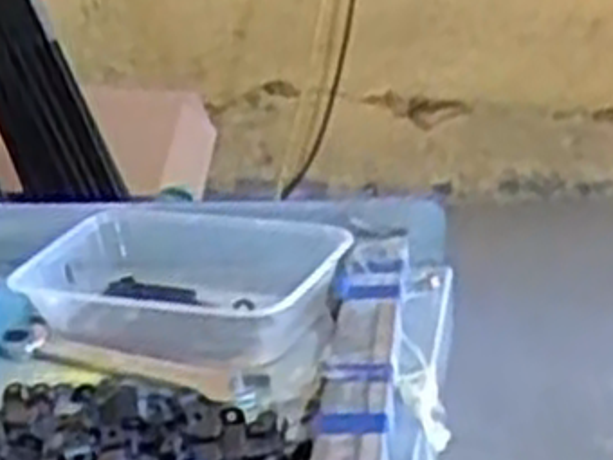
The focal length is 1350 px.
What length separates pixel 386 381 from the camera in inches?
23.90

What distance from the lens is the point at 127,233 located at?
0.771m

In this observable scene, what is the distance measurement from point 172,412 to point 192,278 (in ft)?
0.530

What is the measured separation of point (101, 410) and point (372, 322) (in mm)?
138

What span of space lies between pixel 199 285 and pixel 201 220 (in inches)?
1.46

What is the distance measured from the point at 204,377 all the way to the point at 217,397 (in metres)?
0.016

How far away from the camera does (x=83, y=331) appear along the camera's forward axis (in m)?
0.715

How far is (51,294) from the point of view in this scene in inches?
28.39

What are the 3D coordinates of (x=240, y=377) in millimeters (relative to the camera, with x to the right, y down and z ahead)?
(-32, 71, 648)

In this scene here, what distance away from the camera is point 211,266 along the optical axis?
30.16 inches

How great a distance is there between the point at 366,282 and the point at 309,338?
0.043m

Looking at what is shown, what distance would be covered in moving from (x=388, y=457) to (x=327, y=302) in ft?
0.521

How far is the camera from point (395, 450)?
565 mm

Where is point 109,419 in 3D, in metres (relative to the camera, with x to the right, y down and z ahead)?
(-0.089, 0.086, 0.603)

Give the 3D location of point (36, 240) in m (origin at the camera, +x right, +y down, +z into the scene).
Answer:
(-0.162, 0.006, 0.805)

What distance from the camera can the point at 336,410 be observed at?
1.886 ft

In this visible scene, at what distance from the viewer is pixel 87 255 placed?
772 mm

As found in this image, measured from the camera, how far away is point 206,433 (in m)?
0.591
